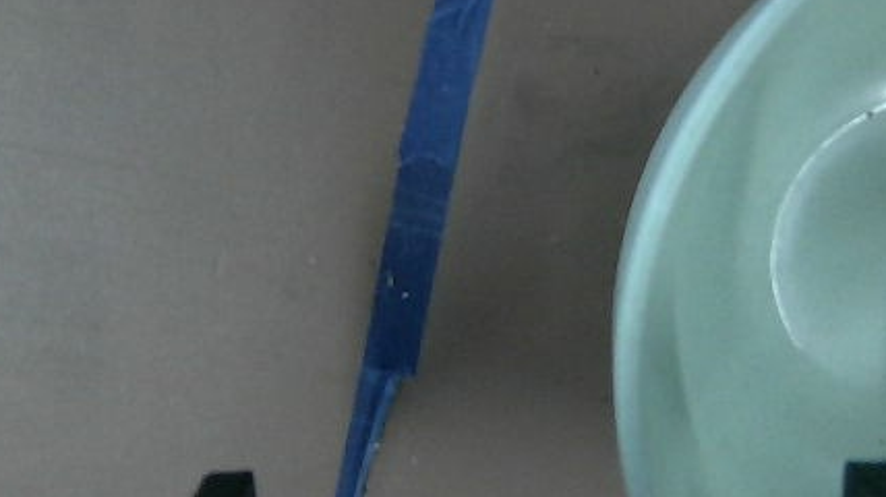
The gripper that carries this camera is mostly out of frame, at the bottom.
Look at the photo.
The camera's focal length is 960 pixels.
(1) Moving forward 40 millimetres along where it's aimed, does the hand stay short of the green bowl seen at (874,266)? (yes/no)
Solution: no
(2) Left or right of the gripper: the green bowl?
Solution: right
(3) how far is the green bowl off the gripper line vertically in the hand cam
Answer in mm. Use signs: + is up.
Solution: +33
